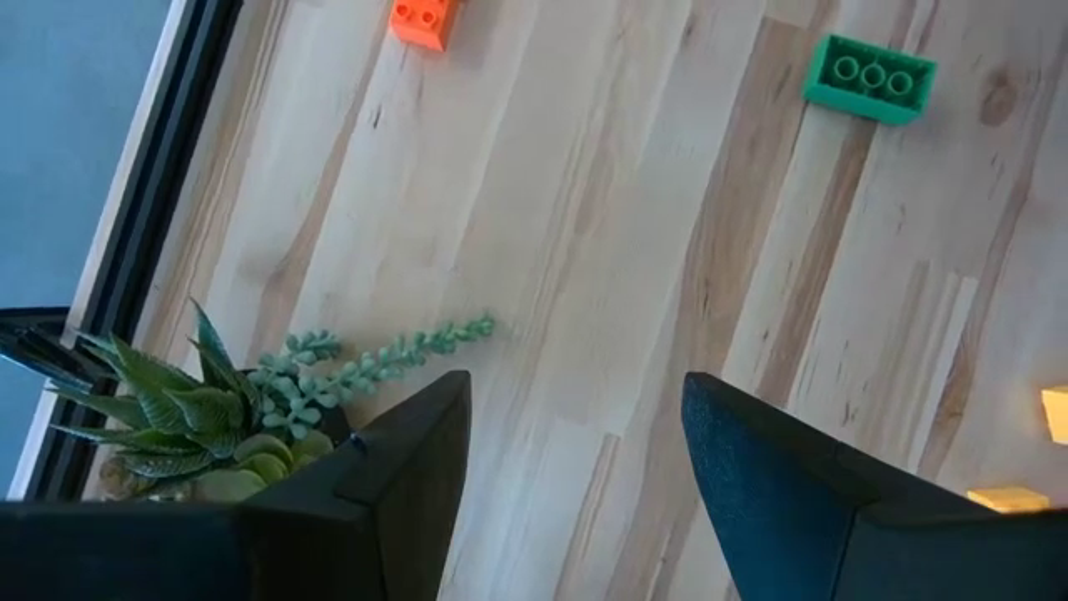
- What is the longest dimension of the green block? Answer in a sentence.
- It measures roughly 69 mm.
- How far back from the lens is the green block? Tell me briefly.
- Approximately 311 mm.
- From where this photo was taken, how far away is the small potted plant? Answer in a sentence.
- The depth is 249 mm.
